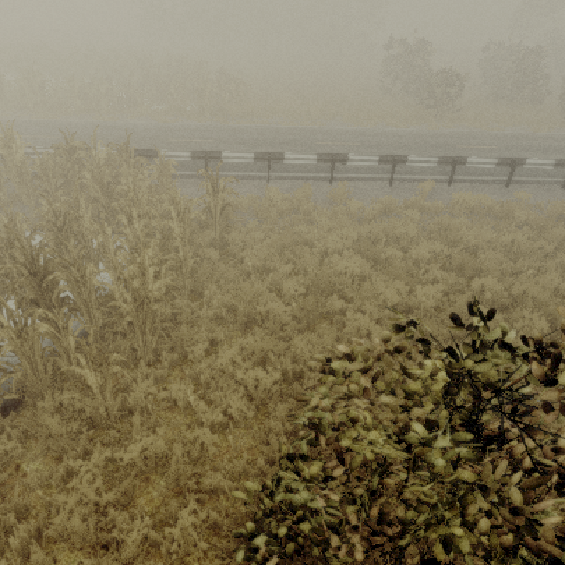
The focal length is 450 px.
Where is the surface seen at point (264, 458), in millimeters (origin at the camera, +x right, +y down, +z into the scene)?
(-240, 2284, 5577)

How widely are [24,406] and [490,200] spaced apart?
1272 cm

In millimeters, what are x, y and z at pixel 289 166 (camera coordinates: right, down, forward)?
(207, -3928, 15899)

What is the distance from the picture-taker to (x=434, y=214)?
527 inches

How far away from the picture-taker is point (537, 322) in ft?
26.3

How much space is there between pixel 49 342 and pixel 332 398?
6017 mm

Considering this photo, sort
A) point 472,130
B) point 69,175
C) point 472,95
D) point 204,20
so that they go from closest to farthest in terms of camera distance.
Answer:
1. point 69,175
2. point 472,130
3. point 472,95
4. point 204,20

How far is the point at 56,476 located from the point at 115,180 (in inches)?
345

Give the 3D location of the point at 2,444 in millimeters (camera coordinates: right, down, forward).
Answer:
(-3760, 2175, 5656)

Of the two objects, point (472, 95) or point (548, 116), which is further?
point (472, 95)

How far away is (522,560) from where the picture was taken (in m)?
3.11

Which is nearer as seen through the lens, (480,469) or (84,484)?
(480,469)

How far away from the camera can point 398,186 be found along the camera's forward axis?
15293 mm

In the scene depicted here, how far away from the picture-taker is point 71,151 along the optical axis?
38.5 ft

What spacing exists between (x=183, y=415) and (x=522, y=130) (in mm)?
24401

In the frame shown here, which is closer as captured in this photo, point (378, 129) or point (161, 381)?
point (161, 381)

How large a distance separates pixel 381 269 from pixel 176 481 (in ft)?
22.3

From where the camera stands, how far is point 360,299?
8.59 m

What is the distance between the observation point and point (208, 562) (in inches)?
164

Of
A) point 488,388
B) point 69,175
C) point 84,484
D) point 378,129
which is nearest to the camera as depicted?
point 488,388

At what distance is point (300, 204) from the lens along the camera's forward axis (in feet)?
42.2
